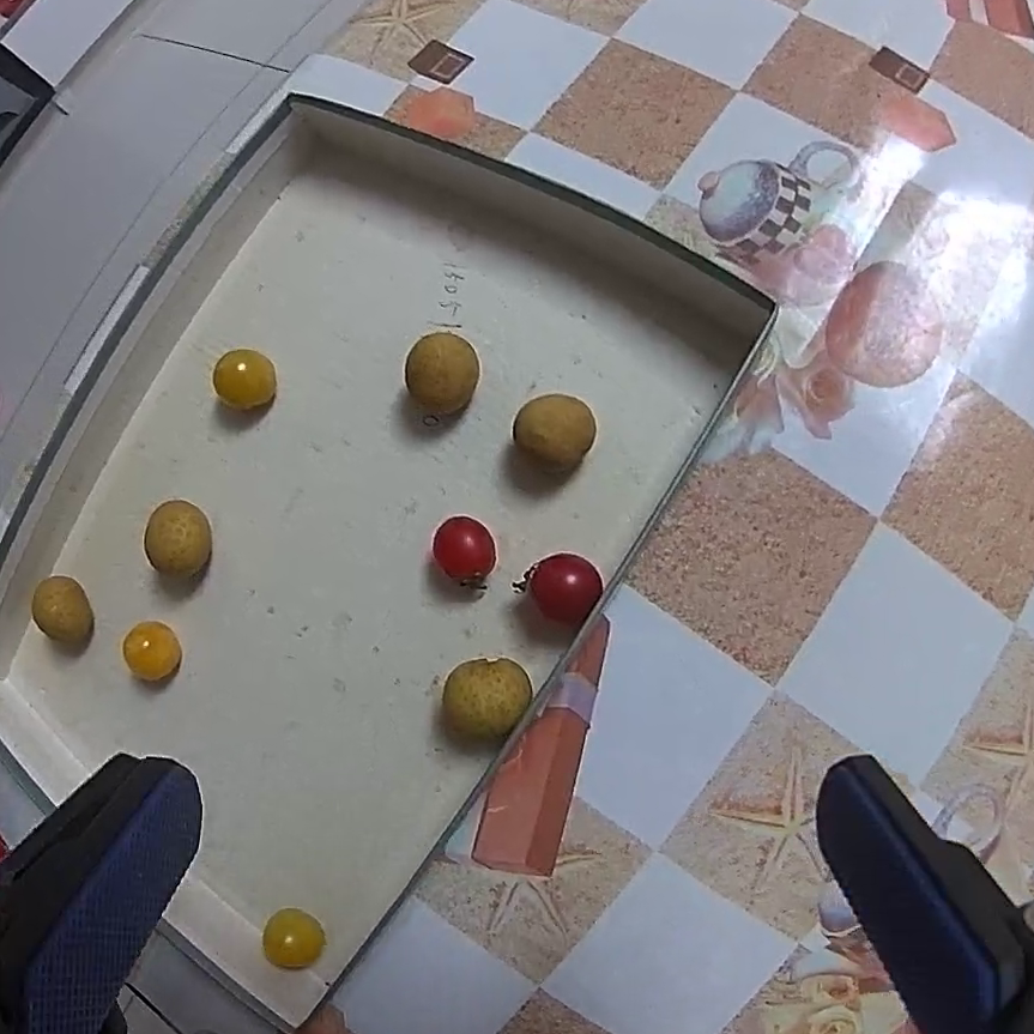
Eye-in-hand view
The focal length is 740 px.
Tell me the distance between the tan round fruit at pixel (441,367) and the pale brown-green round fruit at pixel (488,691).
~10.2 cm.
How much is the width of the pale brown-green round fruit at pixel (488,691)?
~2.7 cm.
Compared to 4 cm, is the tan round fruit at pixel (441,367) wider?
No.
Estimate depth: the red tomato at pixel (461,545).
~22.9 cm.
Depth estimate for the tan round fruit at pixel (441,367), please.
~22.9 cm.
